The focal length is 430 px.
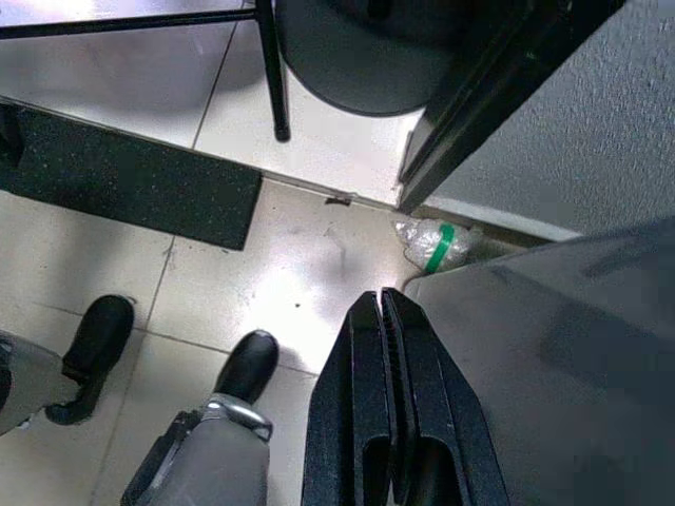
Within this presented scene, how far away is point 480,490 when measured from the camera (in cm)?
6.3

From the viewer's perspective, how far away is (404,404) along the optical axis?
0.238 feet

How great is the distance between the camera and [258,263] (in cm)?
67.2

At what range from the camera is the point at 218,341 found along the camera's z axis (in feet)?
2.13

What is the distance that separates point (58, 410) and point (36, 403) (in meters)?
0.15

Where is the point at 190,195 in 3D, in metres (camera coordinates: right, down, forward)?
(-0.225, -0.077, 0.649)

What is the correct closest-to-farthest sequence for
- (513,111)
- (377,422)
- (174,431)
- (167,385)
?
(377,422), (174,431), (513,111), (167,385)

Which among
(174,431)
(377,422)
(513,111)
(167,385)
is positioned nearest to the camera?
(377,422)

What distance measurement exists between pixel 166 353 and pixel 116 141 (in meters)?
0.33

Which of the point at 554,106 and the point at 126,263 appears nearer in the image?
the point at 554,106

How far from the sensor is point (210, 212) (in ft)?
2.13

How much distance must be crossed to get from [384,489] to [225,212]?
2.028 feet

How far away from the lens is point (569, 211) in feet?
1.80

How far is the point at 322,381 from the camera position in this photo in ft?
0.26

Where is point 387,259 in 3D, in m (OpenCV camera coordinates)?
(0.080, 0.022, 0.687)

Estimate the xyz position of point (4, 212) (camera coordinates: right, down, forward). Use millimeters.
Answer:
(-510, -52, 651)

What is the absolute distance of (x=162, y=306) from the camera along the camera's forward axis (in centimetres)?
65.2

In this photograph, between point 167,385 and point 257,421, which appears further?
point 167,385

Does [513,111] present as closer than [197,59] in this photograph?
Yes

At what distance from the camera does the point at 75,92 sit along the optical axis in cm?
65.2

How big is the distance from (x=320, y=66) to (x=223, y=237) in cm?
30.2

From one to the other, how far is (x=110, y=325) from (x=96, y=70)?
1.289ft

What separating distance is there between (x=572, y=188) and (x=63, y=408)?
27.68 inches
